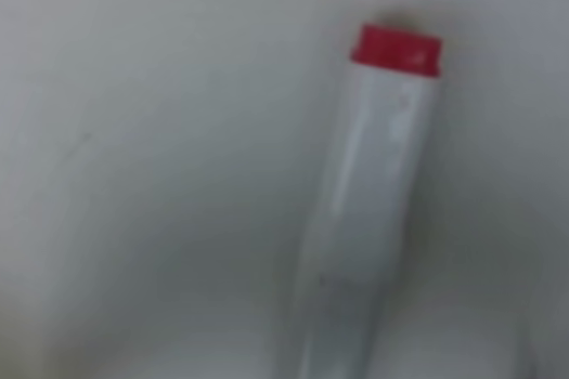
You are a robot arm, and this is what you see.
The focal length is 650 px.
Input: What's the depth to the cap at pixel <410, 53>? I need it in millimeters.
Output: 108 millimeters, roughly.
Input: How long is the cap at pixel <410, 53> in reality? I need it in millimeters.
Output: Maybe 13 millimeters.
